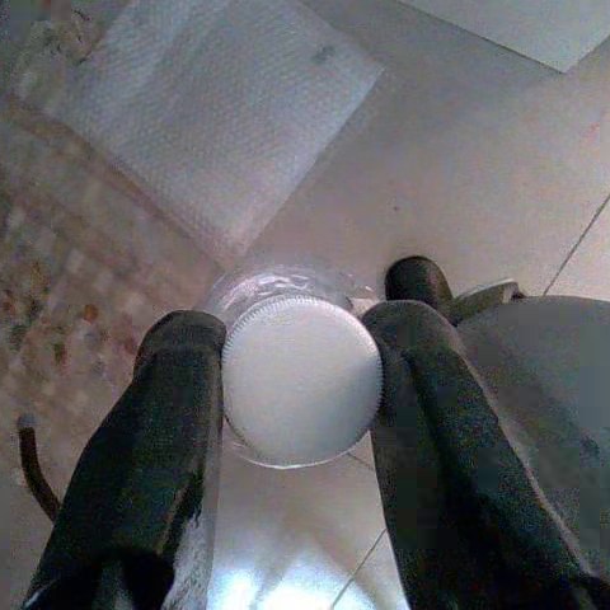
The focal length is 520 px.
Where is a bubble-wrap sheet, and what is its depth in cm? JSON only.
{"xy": [219, 98], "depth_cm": 61.7}
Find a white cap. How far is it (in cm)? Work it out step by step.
Location: (300, 359)
Endpoints: (302, 296), (302, 464)
Size in the image = 464 - 296 = 168 px
True size ≈ 2.9 cm
Distance = focal length * true size / size in the image = 520 * 2.9 / 168 = 9.0 cm
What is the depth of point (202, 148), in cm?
63.2
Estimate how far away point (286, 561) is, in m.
0.696
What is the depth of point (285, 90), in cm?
59.8
